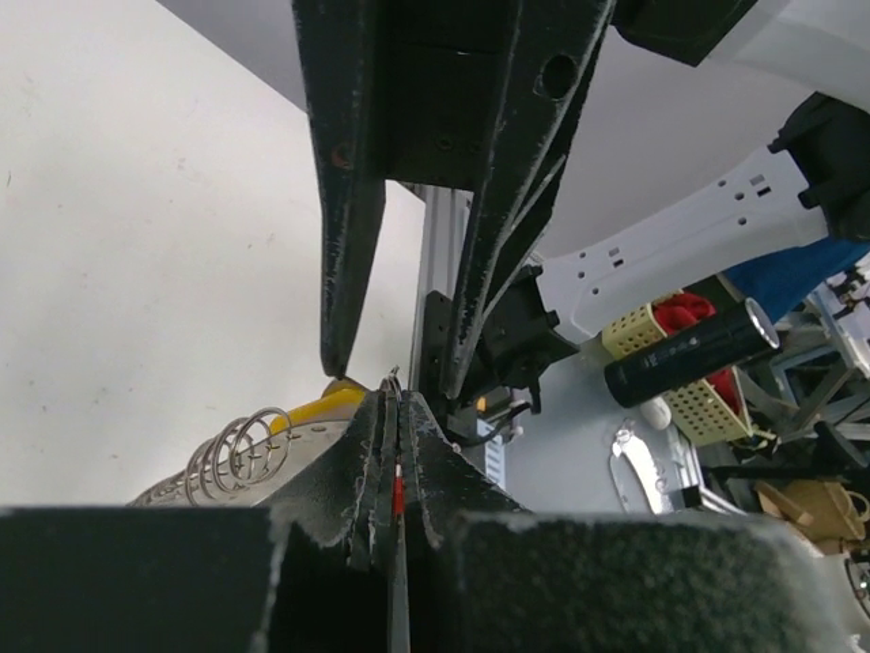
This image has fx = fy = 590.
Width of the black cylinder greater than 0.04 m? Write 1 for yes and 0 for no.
1
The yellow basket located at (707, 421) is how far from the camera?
0.922 m
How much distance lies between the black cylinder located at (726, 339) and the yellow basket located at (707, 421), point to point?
0.242 m
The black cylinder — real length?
0.214 m
